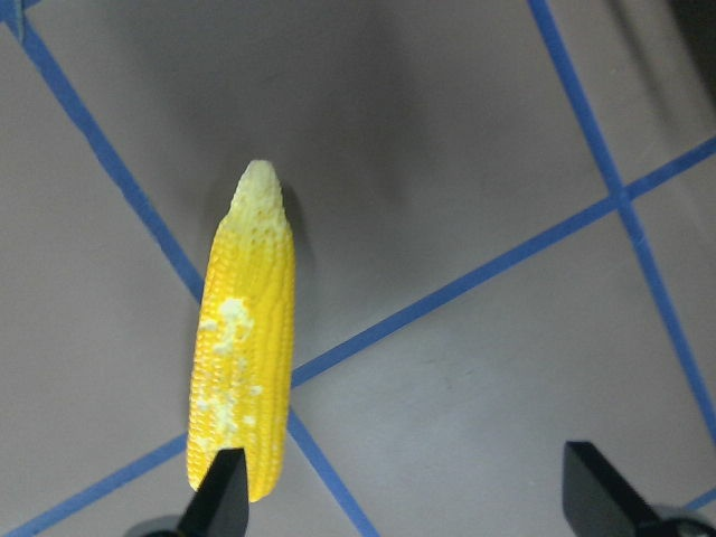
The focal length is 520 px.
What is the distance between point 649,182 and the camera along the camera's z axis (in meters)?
0.313

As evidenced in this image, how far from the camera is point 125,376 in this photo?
0.299 meters

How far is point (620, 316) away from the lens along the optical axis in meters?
0.332

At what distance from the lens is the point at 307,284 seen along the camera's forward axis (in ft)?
0.986

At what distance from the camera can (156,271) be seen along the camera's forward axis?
0.287 metres

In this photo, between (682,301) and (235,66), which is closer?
(235,66)

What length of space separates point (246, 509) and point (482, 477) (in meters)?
0.241

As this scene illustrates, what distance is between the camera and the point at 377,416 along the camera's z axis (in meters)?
0.327

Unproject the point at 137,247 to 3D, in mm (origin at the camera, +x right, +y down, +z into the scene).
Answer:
(-122, -12, 283)

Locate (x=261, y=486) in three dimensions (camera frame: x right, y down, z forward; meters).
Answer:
(-0.053, 0.116, 0.278)

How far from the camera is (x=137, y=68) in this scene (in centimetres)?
26.3

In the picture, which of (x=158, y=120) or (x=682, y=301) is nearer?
(x=158, y=120)

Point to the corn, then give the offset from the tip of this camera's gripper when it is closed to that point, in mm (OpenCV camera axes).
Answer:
(247, 348), offset (-69, -19, 98)

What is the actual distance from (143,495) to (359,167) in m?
0.238

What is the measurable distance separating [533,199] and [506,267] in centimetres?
4.3

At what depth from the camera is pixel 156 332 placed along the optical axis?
0.295 meters

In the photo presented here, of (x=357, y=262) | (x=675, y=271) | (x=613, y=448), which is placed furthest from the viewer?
(x=613, y=448)

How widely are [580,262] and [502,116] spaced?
10.2 cm
